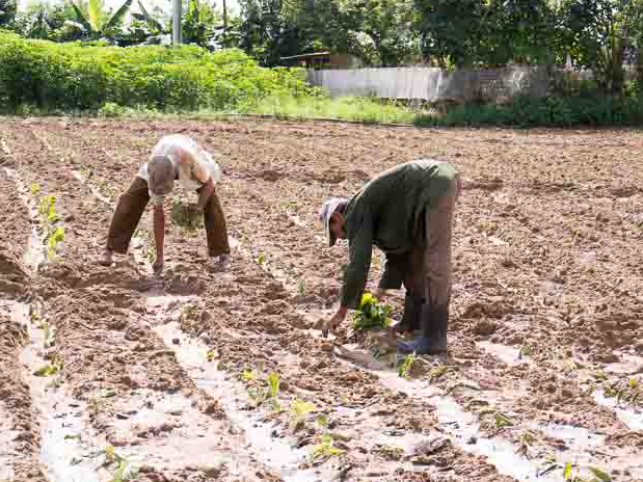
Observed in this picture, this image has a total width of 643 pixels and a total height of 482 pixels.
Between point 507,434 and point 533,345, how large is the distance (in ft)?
5.42

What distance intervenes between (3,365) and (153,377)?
860 millimetres

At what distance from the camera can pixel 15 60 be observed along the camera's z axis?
25.6 metres

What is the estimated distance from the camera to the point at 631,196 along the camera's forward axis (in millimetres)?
12354

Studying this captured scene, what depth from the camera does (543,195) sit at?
41.2ft

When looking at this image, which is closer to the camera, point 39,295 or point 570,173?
point 39,295

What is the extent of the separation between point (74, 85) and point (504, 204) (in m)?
17.0

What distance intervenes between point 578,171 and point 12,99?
55.1 feet

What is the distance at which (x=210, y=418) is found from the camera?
16.3ft

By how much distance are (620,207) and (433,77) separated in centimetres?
1677

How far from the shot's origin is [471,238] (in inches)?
383

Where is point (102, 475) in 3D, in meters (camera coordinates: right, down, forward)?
(-0.95, 1.01, 4.26)

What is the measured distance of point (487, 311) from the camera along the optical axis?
6937mm

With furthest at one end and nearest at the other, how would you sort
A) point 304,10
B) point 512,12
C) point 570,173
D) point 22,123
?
point 304,10
point 512,12
point 22,123
point 570,173

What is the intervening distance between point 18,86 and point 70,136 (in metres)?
8.31

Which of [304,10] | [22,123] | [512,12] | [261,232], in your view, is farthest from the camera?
[304,10]

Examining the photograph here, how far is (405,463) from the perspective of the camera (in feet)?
14.4

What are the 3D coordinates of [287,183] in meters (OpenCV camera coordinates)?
(-0.47, -0.79, 13.41)

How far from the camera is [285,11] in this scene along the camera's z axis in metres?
42.6

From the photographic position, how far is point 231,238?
32.1 feet

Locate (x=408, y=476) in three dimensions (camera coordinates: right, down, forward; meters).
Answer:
(0.38, 1.01, 4.21)

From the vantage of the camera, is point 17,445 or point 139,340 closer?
point 17,445

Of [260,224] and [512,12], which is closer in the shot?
[260,224]
